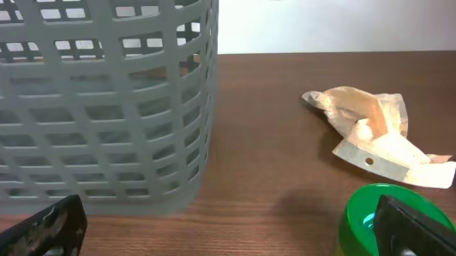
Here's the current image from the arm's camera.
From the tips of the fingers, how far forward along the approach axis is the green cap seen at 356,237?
49 mm.
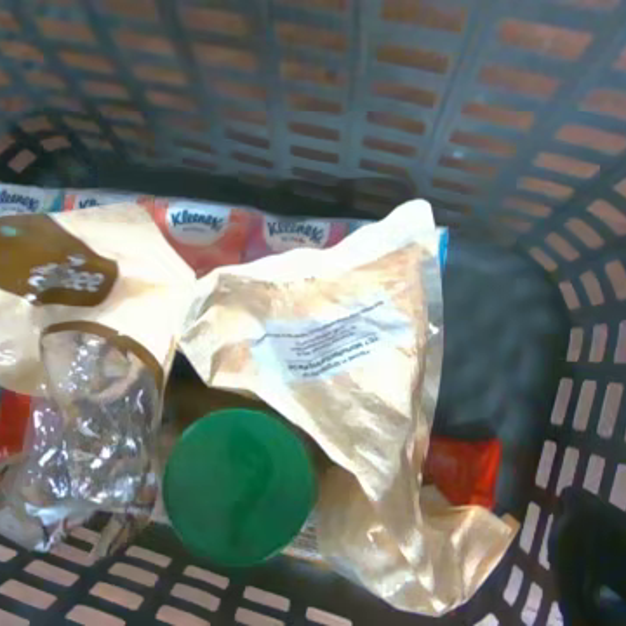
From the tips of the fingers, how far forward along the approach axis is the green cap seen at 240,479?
116 mm.
